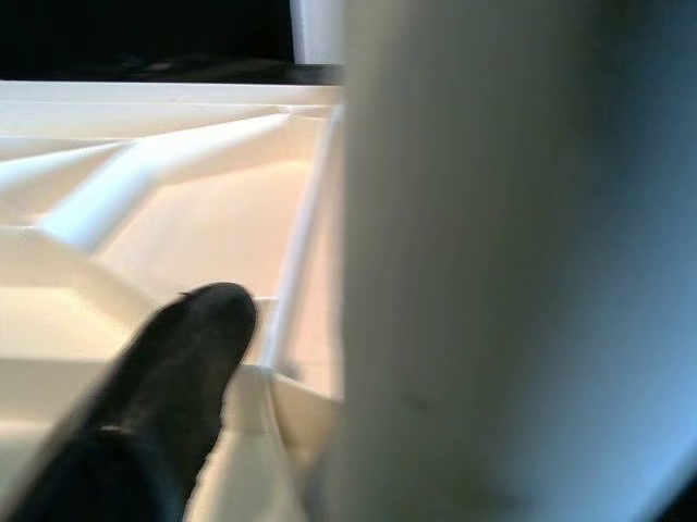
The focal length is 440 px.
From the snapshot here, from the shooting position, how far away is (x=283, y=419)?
111 millimetres

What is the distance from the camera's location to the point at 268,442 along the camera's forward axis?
4.25 inches

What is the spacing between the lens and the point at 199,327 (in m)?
0.074

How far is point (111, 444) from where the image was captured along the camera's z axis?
0.177 feet

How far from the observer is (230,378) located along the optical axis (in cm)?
8.1

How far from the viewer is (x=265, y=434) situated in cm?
10.9
